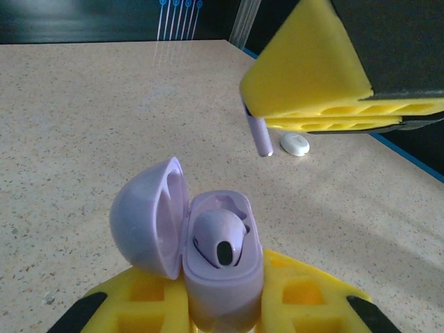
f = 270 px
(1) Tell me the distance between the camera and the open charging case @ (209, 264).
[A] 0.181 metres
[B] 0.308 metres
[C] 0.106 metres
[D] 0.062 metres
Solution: [D]
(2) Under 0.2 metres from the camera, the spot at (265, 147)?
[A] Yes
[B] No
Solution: [A]
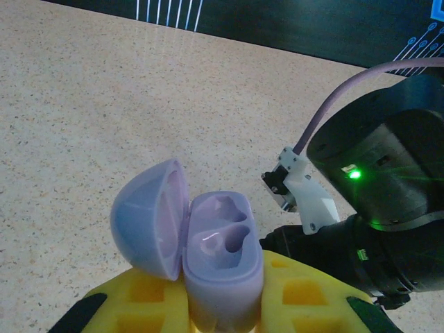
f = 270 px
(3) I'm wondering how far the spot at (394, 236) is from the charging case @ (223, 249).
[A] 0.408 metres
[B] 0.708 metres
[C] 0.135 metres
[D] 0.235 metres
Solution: [C]
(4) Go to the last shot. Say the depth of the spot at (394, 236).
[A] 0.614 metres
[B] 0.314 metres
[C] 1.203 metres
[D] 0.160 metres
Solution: [D]
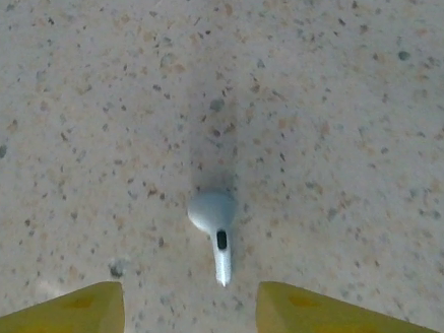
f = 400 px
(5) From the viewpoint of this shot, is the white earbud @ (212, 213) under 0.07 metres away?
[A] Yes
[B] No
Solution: [B]
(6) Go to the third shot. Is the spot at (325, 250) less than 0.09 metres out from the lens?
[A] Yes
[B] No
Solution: [B]
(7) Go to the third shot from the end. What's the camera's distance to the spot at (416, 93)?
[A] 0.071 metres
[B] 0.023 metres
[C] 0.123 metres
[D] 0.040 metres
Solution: [A]
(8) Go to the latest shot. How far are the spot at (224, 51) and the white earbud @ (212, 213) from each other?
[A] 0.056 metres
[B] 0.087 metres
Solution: [A]
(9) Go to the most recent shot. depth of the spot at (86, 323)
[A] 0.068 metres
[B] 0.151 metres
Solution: [A]
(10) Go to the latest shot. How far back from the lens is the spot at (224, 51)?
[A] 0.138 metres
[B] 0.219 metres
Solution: [A]
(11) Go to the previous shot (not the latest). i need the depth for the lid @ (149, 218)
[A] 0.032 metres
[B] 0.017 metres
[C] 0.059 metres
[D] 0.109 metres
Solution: [C]
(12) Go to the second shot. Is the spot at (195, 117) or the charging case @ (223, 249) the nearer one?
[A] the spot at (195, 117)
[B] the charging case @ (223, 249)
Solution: [B]
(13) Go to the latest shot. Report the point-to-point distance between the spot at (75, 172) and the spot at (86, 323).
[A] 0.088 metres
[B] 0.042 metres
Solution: [A]
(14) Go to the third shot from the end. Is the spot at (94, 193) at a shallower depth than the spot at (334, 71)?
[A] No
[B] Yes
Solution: [A]
